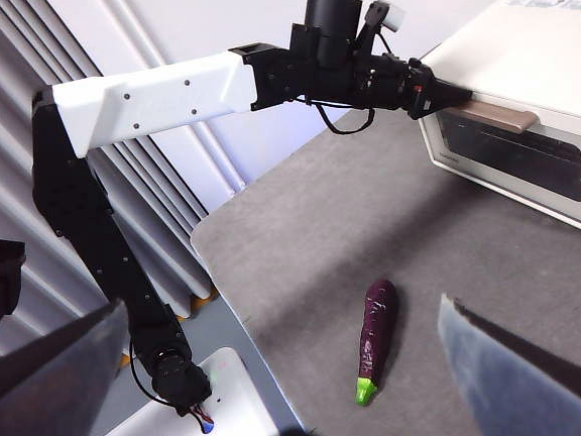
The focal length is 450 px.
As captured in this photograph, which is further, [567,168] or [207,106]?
[567,168]

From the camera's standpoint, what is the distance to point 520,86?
1.715ft

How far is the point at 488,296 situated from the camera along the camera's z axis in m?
0.581

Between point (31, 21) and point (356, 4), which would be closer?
point (356, 4)

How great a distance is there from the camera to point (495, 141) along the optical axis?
0.602 metres

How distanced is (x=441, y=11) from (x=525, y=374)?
1.138m

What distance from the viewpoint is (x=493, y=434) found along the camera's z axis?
53 millimetres

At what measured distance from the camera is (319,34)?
0.478 meters

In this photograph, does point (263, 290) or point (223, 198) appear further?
point (223, 198)

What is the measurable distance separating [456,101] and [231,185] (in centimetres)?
117.6

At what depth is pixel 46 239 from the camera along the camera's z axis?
4.943ft

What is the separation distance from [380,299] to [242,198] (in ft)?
1.505

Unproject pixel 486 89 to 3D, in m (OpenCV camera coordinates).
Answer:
(0.233, -0.153, 0.546)

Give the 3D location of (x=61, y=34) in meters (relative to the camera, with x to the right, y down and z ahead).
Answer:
(-0.626, -0.500, 1.251)

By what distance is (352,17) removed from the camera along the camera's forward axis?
48.0 cm

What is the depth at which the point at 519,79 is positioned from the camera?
533 mm

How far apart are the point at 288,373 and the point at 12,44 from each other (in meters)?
1.167

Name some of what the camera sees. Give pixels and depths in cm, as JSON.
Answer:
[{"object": "oven", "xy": [534, 115], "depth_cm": 50.3}, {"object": "eggplant", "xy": [374, 338], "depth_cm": 57.4}]
